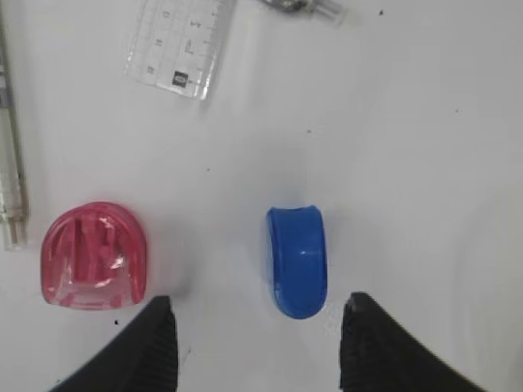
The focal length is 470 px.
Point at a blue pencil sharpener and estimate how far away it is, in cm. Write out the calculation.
Pixel: (297, 260)
Opposite edges: (294, 208), (301, 319)
Size in pixels = √((301 − 294)² + (319 − 208)²) = 111 px
Real size ≈ 4.0 cm
Depth = focal length × real size / size in pixels = 470 × 4.0 / 111 = 16.9 cm
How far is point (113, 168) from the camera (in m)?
0.19
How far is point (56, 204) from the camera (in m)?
0.19
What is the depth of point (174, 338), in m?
0.11
